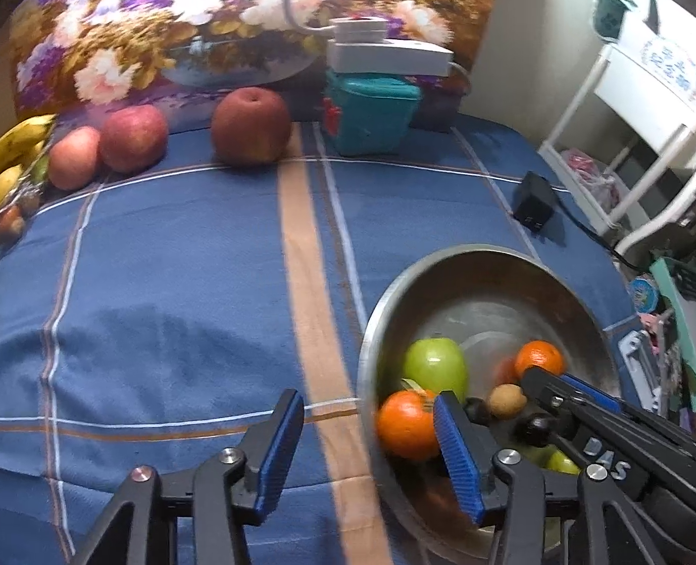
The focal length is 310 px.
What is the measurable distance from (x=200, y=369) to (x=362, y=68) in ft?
0.926

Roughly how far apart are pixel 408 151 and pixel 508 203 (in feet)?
0.437

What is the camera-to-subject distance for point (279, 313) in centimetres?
19.7

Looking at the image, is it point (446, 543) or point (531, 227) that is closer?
point (446, 543)

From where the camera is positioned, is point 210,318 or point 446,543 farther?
point 210,318

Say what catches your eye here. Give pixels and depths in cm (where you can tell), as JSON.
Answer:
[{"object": "glossy teal plastic box", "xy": [370, 115], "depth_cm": 26.9}, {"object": "floral painting", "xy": [239, 14]}]

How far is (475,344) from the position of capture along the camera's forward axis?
0.216 m

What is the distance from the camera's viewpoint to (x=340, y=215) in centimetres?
25.3

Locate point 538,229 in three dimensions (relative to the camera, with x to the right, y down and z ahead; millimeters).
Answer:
(214, -66, 302)

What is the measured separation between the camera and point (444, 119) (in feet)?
1.217

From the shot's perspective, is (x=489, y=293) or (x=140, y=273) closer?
(x=140, y=273)

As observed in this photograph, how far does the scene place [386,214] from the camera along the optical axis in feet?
0.866

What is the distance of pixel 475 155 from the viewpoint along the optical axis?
0.367 metres

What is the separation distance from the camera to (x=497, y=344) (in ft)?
0.722

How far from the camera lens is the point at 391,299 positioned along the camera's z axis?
0.605ft

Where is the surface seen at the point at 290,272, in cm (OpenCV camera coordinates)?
(-4.0, -0.7, 21.4)

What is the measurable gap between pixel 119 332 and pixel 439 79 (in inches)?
16.78

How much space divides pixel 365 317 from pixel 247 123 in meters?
0.191
